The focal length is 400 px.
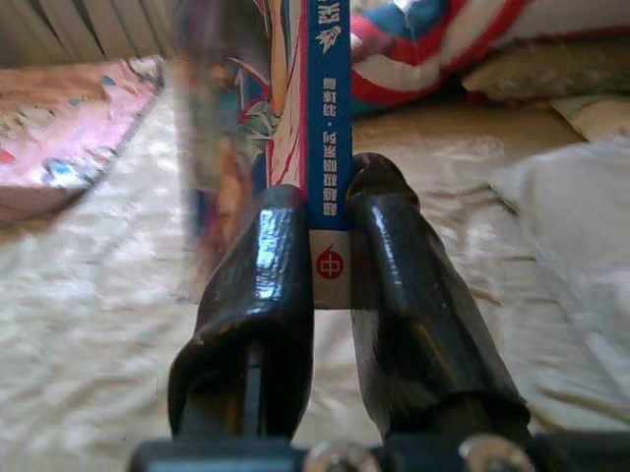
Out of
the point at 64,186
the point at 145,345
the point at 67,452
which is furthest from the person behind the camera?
the point at 64,186

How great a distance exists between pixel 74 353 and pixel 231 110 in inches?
18.95

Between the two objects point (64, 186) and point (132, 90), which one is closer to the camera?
point (64, 186)

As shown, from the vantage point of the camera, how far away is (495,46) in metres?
0.77

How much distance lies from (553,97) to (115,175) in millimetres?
942

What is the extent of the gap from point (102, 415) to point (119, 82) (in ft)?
3.18

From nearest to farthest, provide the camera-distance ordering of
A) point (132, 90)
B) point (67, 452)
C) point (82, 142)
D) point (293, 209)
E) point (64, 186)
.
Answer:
point (293, 209), point (67, 452), point (64, 186), point (82, 142), point (132, 90)

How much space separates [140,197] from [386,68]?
1.821 feet

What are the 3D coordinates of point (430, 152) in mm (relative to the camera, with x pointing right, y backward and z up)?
(237, -775, 157)

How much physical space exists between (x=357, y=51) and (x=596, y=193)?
51.5 cm

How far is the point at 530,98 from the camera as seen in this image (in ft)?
2.76

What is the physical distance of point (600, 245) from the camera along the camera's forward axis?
45.4 centimetres

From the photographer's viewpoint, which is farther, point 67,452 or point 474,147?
point 474,147

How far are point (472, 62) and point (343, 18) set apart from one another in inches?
33.12

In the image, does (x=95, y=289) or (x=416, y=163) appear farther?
(x=416, y=163)

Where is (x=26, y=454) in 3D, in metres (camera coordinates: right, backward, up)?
(-0.295, -0.412, -0.232)

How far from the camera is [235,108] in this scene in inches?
6.10

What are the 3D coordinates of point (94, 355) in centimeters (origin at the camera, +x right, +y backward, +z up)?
(-27.1, -49.4, -15.5)

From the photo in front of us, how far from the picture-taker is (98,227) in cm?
69.5

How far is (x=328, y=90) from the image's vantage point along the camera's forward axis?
8.4 cm

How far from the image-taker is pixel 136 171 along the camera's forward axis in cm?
82.5

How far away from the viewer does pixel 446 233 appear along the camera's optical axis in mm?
609

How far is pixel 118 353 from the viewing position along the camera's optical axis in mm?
494
